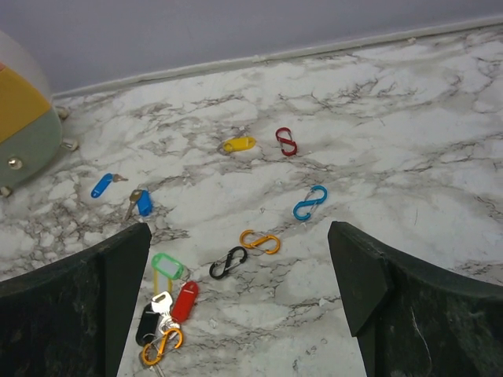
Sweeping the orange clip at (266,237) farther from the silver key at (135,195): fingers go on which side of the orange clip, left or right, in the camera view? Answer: left
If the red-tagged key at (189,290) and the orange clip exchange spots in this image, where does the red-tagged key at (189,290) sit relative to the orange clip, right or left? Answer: right
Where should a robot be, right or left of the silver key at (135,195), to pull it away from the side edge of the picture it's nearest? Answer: right
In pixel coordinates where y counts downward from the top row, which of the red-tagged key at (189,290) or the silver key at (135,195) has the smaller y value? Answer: the silver key
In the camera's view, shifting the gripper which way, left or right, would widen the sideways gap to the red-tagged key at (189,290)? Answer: right
